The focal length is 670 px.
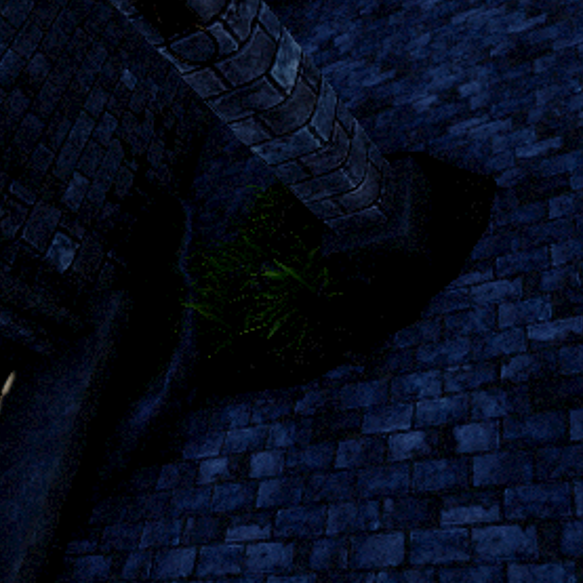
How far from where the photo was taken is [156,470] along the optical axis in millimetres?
5342

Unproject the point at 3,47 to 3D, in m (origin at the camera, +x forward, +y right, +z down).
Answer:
(5.69, -2.27, -1.99)

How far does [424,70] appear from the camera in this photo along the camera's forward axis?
591 centimetres

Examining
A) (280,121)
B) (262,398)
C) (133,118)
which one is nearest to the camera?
(280,121)

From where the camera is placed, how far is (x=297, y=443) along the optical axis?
4673 millimetres

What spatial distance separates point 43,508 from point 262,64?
324 cm

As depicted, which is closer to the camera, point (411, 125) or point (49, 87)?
point (411, 125)

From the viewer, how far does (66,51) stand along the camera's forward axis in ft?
20.3

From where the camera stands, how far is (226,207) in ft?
21.6

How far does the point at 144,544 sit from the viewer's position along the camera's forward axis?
5.05 m

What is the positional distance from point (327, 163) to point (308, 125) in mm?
307

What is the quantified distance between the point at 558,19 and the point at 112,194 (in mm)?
4221

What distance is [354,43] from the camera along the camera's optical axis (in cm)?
683

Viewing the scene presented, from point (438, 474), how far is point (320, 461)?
843 millimetres

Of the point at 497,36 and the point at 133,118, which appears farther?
the point at 133,118

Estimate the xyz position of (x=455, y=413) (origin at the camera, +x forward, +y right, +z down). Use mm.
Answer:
(4054, 999, 719)

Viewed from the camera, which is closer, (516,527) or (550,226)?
(516,527)

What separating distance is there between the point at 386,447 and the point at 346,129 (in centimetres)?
197

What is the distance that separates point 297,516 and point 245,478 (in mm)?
543

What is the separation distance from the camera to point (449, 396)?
13.6 feet

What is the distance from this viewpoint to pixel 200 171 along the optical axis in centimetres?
721

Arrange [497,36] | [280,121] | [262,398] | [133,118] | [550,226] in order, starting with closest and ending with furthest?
[280,121], [550,226], [262,398], [497,36], [133,118]

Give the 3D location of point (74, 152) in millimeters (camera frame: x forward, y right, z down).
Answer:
(6091, -1808, -1228)
